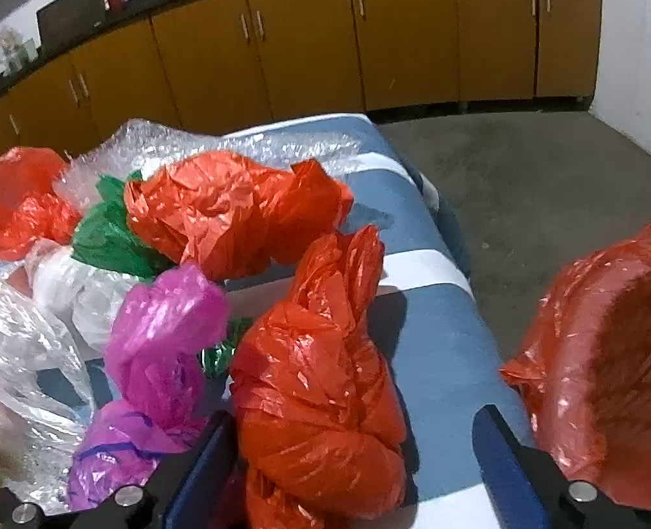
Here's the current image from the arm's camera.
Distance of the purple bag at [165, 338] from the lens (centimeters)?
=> Around 10.6 centimeters.
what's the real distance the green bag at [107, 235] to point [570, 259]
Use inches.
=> approx 40.6 inches
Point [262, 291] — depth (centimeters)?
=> Point [262, 291] sits about 21.2 centimeters away.
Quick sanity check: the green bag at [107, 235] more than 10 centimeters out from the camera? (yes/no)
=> Yes.
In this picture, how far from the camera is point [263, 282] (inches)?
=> Roughly 8.6 inches from the viewpoint.
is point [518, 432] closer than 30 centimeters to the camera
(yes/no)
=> Yes.
